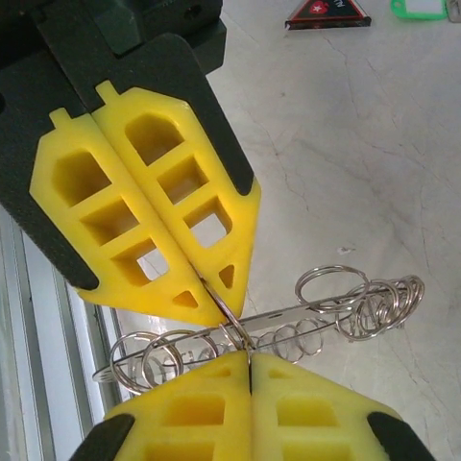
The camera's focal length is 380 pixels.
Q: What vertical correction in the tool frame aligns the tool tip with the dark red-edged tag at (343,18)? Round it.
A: Around 9cm up, I think.
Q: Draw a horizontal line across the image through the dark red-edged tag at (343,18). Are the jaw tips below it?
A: Yes.
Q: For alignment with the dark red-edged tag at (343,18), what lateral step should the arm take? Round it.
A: Around 8cm right.
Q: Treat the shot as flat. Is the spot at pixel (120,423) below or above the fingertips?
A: In the shot, the spot at pixel (120,423) is below the fingertips.
